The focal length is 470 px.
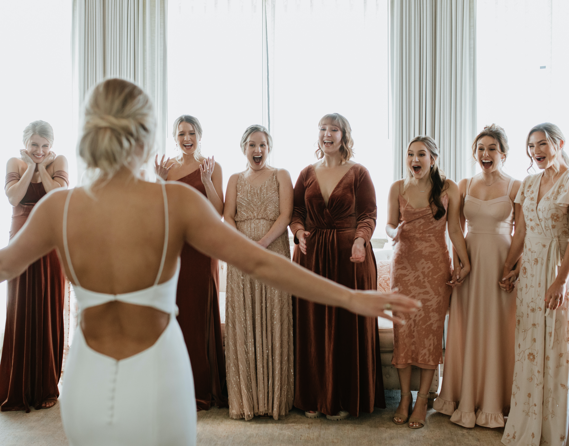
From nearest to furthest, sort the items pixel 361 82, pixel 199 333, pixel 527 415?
pixel 527 415, pixel 199 333, pixel 361 82

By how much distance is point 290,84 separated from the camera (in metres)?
4.74

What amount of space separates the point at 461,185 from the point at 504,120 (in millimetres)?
1830

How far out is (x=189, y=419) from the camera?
107cm

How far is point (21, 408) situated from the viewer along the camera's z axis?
118 inches

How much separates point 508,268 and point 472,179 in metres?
0.58

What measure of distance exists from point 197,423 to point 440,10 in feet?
13.2

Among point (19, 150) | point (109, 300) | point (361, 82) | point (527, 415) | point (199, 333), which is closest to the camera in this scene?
point (109, 300)

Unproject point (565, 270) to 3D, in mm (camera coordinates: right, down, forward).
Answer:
(1374, 232, 2324)

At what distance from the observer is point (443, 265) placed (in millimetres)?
2811

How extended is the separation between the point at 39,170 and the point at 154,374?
2.52 m

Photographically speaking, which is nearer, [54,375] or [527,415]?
[527,415]

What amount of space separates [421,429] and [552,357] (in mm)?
821

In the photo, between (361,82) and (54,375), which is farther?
(361,82)

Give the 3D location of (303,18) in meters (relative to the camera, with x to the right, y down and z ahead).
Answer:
(0.19, -2.03, 4.71)

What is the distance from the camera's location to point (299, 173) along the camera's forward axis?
12.2 ft

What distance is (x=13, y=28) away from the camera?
16.0 feet

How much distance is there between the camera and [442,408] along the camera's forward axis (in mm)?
2879

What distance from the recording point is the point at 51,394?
3.11 metres

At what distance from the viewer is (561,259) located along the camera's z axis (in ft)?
7.99

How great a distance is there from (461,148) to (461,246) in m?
1.87

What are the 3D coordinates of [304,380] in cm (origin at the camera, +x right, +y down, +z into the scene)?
(12, 95, 288)
